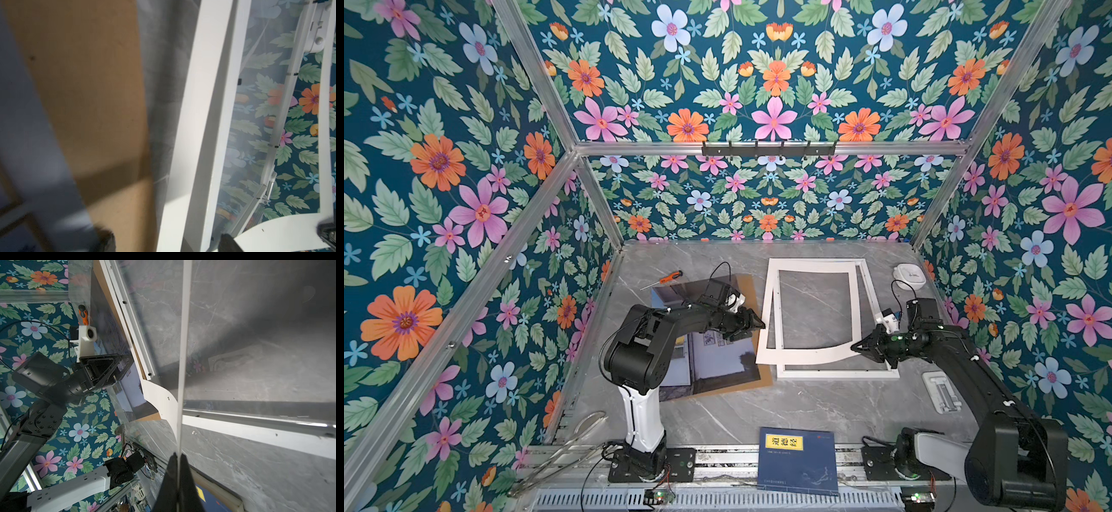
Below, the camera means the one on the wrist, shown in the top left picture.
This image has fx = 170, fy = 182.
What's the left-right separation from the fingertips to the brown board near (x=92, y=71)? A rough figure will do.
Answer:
For the brown board near (x=92, y=71): 3 centimetres left.
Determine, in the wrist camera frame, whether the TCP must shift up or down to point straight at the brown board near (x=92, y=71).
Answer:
Head up to aim at the brown board near (x=92, y=71).
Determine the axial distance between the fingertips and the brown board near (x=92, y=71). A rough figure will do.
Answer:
Estimated 1 centimetre.
